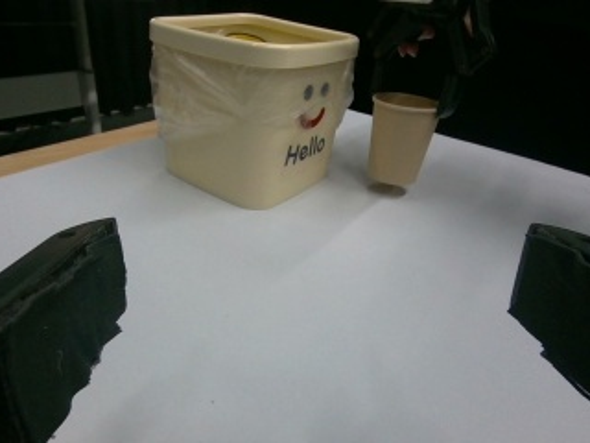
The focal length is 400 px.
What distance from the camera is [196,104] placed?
35.2 cm

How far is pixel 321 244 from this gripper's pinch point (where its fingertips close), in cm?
23.0

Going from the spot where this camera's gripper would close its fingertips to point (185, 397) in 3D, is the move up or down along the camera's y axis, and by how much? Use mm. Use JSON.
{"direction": "down", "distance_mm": 84}

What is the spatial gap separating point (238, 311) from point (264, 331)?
24mm

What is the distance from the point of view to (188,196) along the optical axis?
15.26 inches

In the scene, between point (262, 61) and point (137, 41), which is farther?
point (137, 41)

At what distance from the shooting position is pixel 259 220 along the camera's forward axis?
364 mm

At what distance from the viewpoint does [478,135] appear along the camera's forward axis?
71.1 cm

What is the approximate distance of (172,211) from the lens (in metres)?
0.360

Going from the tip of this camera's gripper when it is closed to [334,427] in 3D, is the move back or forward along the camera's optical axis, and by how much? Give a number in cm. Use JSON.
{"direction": "forward", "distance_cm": 8.9}

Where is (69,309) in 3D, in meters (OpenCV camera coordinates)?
(-0.039, 0.015, 0.067)

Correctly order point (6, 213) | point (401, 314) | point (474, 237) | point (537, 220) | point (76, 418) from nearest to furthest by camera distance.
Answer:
point (76, 418) → point (401, 314) → point (6, 213) → point (474, 237) → point (537, 220)

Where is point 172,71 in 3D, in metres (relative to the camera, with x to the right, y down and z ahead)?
(-0.110, -0.134, 0.353)

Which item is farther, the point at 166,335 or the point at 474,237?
the point at 474,237

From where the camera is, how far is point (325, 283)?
300 millimetres

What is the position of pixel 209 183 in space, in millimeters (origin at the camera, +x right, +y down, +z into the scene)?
(-84, -37, 389)

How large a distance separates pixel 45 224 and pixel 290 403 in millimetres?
247

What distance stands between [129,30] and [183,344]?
7.916 feet

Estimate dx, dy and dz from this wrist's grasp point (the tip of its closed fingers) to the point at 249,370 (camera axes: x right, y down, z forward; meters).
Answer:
(-0.031, 0.076, 0.111)

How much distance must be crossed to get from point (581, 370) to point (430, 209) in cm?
36.3

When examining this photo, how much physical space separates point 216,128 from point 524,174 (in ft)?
1.414

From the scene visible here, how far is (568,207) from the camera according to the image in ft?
1.554

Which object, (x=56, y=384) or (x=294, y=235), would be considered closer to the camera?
(x=56, y=384)

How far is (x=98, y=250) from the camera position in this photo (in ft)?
0.256

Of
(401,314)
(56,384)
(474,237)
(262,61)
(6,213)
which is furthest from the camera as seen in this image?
(474,237)

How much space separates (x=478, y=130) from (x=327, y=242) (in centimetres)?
49.7

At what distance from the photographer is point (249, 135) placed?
0.342 meters
